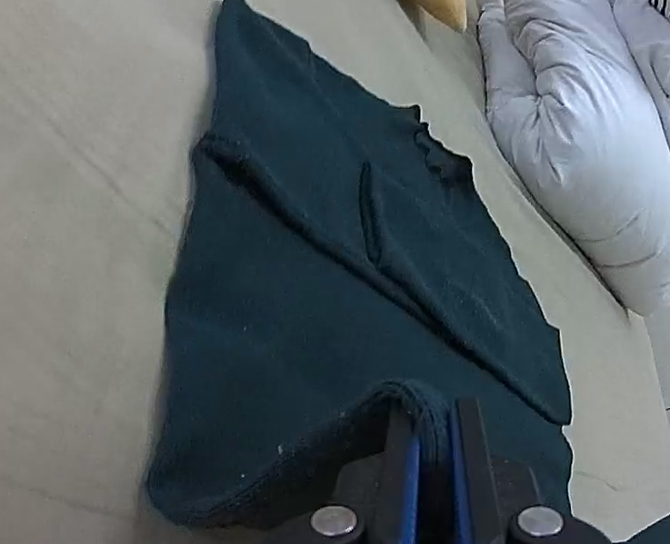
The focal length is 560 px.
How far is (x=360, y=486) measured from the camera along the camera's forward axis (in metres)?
0.09

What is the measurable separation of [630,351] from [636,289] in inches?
5.41

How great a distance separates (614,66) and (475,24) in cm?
37.1

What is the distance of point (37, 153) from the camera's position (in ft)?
0.63

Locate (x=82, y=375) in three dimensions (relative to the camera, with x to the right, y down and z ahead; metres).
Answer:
(-0.090, 0.036, 0.180)

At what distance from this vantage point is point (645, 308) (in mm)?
1007

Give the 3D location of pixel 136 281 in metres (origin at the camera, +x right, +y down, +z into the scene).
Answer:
(-0.080, 0.004, 0.213)

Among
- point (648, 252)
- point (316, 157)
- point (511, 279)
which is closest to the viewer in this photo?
point (316, 157)

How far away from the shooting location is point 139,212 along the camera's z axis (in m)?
0.23

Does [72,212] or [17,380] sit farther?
[72,212]

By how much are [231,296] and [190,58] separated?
0.14 m

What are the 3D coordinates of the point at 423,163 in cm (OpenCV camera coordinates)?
(7.8, -9.7, 48.9)

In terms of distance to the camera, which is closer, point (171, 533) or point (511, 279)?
point (171, 533)

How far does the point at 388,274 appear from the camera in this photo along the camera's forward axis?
14.27 inches

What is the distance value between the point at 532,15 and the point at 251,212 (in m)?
0.73

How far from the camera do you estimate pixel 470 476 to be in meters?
0.09

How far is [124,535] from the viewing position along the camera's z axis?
0.17 meters

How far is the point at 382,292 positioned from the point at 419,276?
4.2cm

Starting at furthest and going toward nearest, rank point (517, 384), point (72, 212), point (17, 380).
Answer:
point (517, 384), point (72, 212), point (17, 380)

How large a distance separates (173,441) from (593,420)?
57.6 cm

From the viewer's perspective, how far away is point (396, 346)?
1.142ft

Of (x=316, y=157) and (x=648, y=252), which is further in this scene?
(x=648, y=252)

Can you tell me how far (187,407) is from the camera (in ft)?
0.69
